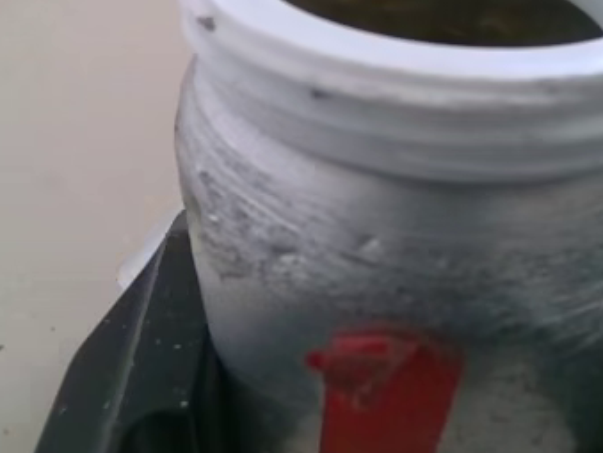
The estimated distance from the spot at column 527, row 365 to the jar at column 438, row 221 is 15mm.
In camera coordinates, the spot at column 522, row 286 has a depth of 54mm.
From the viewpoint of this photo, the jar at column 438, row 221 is 52mm away.
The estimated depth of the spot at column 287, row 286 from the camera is 56mm.
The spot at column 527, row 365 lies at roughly 56mm from the camera.
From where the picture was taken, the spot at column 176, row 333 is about 66mm away.
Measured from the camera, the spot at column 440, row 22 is 68mm away.
